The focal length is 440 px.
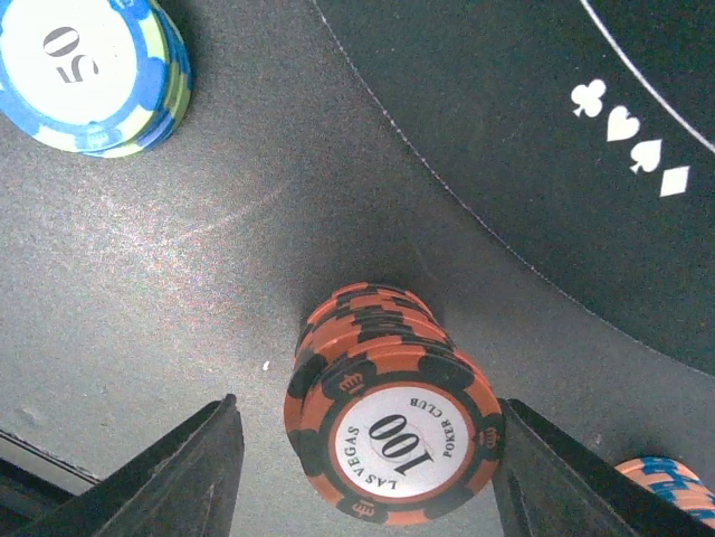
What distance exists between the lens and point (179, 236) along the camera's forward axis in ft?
0.38

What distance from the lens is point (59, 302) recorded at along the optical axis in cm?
12.1

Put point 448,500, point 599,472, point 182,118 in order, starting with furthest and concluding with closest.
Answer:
point 182,118 > point 448,500 > point 599,472

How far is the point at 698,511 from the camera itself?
119 millimetres

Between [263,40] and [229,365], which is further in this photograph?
[229,365]

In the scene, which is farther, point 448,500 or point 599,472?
point 448,500

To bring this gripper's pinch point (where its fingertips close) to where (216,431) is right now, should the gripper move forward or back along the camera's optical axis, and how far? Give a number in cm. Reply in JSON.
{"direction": "back", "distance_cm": 1.7}

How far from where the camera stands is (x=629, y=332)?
12.5cm

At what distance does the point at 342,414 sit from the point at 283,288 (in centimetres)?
5.0

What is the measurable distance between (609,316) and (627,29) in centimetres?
7.3

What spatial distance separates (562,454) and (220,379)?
0.311 feet

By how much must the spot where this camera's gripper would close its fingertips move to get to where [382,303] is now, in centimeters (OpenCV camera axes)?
(0.4, -2.6, 0.4)

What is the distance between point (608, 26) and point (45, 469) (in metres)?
0.20

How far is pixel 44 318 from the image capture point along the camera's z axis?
0.12 meters

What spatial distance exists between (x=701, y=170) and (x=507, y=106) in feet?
0.18

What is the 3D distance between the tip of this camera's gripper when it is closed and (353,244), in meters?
0.05

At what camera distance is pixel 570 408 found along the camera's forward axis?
5.27 inches

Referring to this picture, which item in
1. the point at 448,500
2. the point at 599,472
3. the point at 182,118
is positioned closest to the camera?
the point at 599,472

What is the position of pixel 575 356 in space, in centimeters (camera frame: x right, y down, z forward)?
(6.6, 2.6, 12.9)

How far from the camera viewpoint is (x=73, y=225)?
115 millimetres

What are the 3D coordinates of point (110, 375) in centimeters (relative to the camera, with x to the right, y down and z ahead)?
(-7.1, 3.1, 12.7)

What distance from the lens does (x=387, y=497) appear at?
3.37 inches

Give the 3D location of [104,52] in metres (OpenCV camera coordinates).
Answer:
(-0.052, -0.046, 0.091)

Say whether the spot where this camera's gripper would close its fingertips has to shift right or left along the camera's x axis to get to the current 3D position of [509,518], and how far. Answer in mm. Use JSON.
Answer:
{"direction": "right", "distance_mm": 27}

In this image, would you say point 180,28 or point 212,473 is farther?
point 180,28

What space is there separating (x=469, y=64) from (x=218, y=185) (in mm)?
69

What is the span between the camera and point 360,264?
12.0cm
